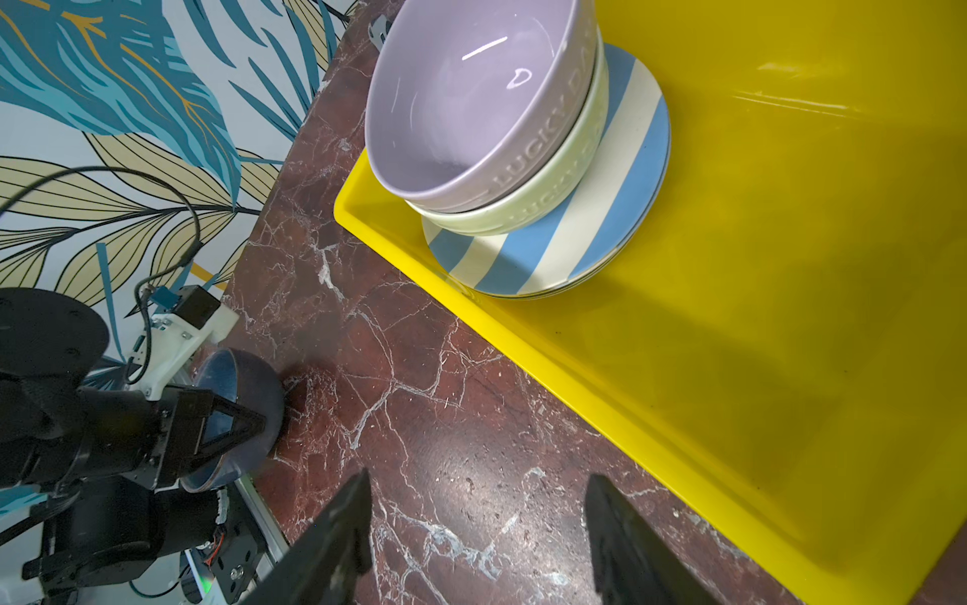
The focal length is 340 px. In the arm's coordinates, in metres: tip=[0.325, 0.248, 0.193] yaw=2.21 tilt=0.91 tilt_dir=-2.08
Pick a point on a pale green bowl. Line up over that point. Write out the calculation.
Pale green bowl: at (550, 203)
Where the gripper would land: (587, 446)
Gap right in the picture ≈ 0.009 m, after correcting for the viewing angle (in raw pixels, the point is left of the landing spot)
Gap up in the picture ≈ 0.133 m
Picture right, in the arm's axes = (cos(yaw), sin(yaw)) = (cos(2.21), sin(2.21)) = (-0.597, 0.803)
Picture up, in the arm's axes = (-sin(yaw), cos(yaw)) = (-0.803, -0.597)
Move = gap right × picture right + gap up × picture up = 0.009 × (-0.597, 0.803) + 0.133 × (-0.803, -0.597) = (-0.112, -0.072) m
Goal = tip + move = (0.325, 0.248) + (-0.112, -0.072) = (0.213, 0.176) m
Length of the move = √((-0.112)² + (-0.072)²) = 0.133 m
Lined up before moving (within 0.02 m)? 0.133 ≥ 0.02, so no
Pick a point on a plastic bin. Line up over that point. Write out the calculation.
Plastic bin: at (785, 262)
Where the gripper would land: (587, 446)
Gap right in the picture ≈ 0.134 m
Gap up in the picture ≈ 0.103 m
Picture right, in the arm's axes = (cos(yaw), sin(yaw)) = (cos(2.21), sin(2.21)) = (-0.597, 0.803)
Picture up, in the arm's axes = (-sin(yaw), cos(yaw)) = (-0.803, -0.597)
Move = gap right × picture right + gap up × picture up = 0.134 × (-0.597, 0.803) + 0.103 × (-0.803, -0.597) = (-0.163, 0.046) m
Goal = tip + move = (0.325, 0.248) + (-0.163, 0.046) = (0.162, 0.294) m
Length of the move = √((-0.163)² + 0.046²) = 0.169 m
Lined up before moving (within 0.02 m)? 0.169 ≥ 0.02, so no
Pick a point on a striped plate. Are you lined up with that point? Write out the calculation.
Striped plate: at (576, 250)
Where the gripper would land: (587, 446)
Gap right in the picture ≈ 0.016 m, after correcting for the viewing angle (in raw pixels, the point is left of the landing spot)
Gap up in the picture ≈ 0.120 m
Picture right, in the arm's axes = (cos(yaw), sin(yaw)) = (cos(2.21), sin(2.21)) = (-0.597, 0.803)
Picture up, in the arm's axes = (-sin(yaw), cos(yaw)) = (-0.803, -0.597)
Move = gap right × picture right + gap up × picture up = 0.016 × (-0.597, 0.803) + 0.120 × (-0.803, -0.597) = (-0.106, -0.059) m
Goal = tip + move = (0.325, 0.248) + (-0.106, -0.059) = (0.219, 0.189) m
Length of the move = √((-0.106)² + (-0.059)²) = 0.121 m
Lined up (within 0.02 m)? 0.121 ≥ 0.02, so no
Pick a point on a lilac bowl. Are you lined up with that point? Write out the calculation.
Lilac bowl: at (461, 94)
Where the gripper would land: (587, 446)
Gap right in the picture ≈ -0.046 m
Gap up in the picture ≈ 0.231 m
Picture right, in the arm's axes = (cos(yaw), sin(yaw)) = (cos(2.21), sin(2.21)) = (-0.597, 0.803)
Picture up, in the arm's axes = (-sin(yaw), cos(yaw)) = (-0.803, -0.597)
Move = gap right × picture right + gap up × picture up = -0.046 × (-0.597, 0.803) + 0.231 × (-0.803, -0.597) = (-0.158, -0.175) m
Goal = tip + move = (0.325, 0.248) + (-0.158, -0.175) = (0.167, 0.073) m
Length of the move = √((-0.158)² + (-0.175)²) = 0.236 m
Lined up (within 0.02 m)? 0.236 ≥ 0.02, so no
